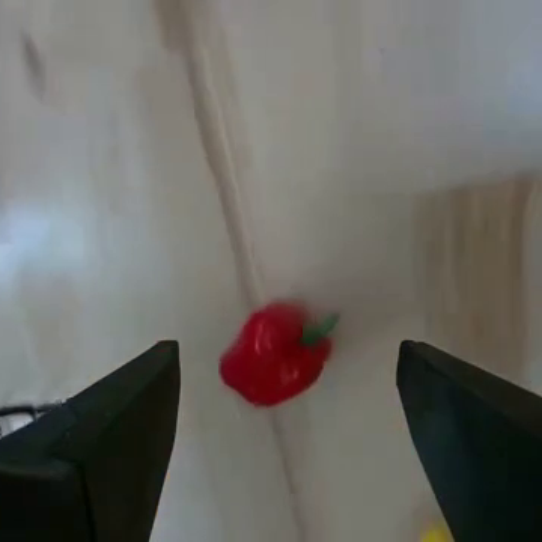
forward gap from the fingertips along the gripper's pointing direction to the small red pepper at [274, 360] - 2.7 centimeters
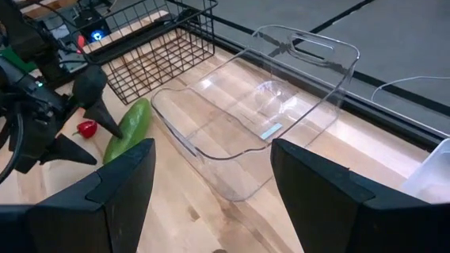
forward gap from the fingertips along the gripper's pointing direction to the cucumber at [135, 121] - 30.6 centimeters
